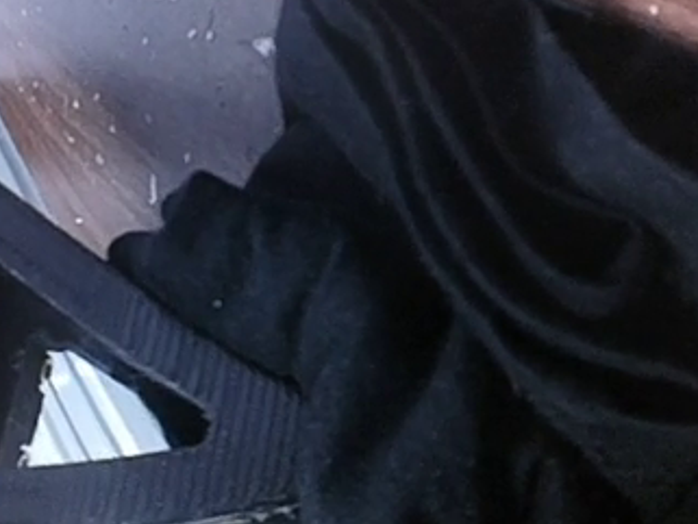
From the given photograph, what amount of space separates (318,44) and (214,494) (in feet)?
0.214

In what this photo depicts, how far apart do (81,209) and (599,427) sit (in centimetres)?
19.6

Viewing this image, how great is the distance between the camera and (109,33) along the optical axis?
198 millimetres

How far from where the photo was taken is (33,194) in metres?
0.279

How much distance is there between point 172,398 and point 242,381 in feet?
0.036

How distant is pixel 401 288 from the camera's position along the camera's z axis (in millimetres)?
92

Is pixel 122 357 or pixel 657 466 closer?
pixel 657 466

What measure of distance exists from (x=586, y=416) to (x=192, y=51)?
123 mm

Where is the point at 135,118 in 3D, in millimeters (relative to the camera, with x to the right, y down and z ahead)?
(-57, -37, 189)

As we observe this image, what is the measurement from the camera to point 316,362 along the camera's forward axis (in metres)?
0.096

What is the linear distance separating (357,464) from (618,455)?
2.9cm

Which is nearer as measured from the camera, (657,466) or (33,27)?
(657,466)

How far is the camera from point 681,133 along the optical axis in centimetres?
7.3

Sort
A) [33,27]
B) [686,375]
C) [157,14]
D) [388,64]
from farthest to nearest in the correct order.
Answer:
[33,27]
[157,14]
[388,64]
[686,375]

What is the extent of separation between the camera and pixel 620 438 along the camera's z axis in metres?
0.072

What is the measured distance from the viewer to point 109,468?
0.099m

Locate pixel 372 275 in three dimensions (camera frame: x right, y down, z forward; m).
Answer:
(0.003, 0.002, 0.093)

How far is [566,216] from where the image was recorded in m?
0.078

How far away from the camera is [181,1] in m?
0.162

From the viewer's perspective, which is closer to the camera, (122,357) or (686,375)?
(686,375)

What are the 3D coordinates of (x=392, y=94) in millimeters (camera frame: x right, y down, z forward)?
(5, -21, 89)

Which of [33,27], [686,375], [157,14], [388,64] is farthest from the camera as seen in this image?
[33,27]
